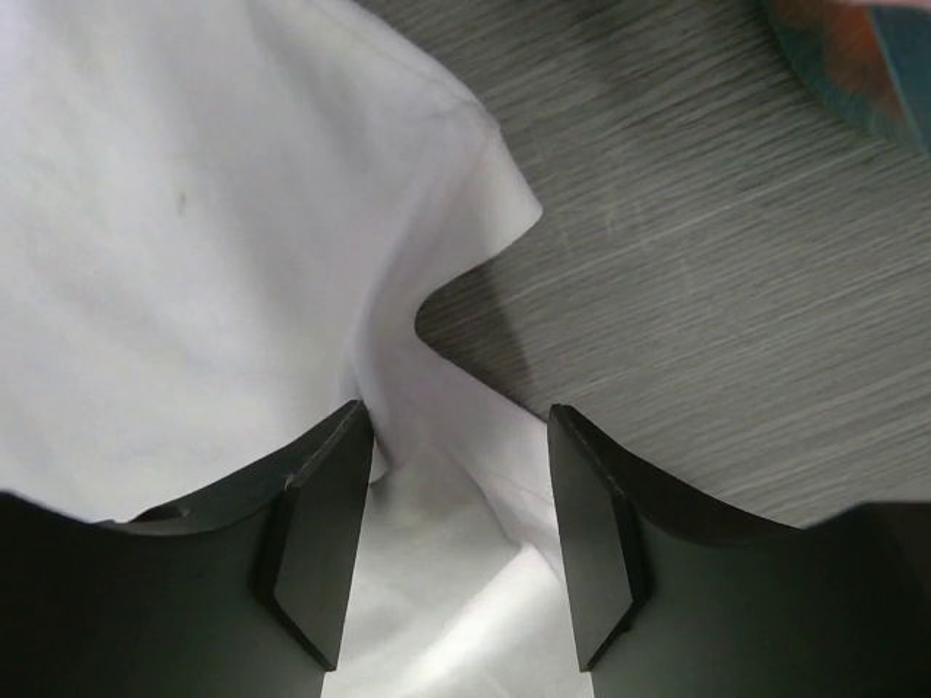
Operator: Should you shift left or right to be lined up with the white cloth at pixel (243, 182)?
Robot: left
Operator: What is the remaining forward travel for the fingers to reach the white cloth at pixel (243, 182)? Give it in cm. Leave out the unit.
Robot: 4.7
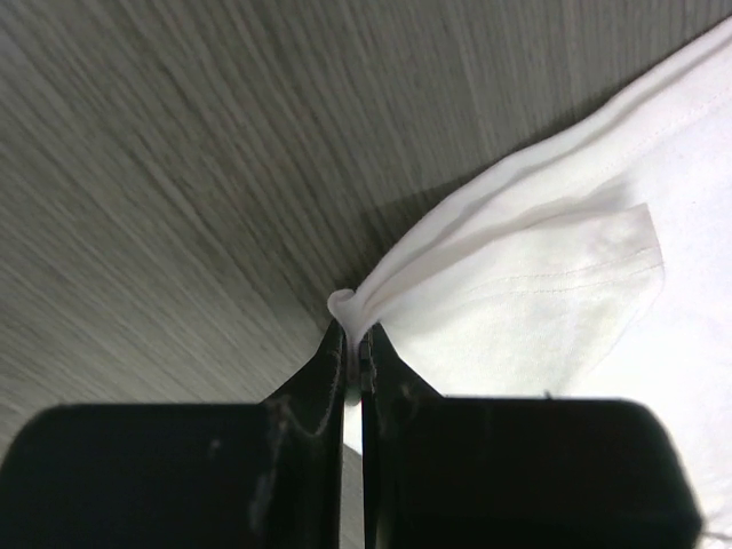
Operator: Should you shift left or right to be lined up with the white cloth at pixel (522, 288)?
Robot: right
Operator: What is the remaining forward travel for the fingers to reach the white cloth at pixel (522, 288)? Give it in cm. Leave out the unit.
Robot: 1.6
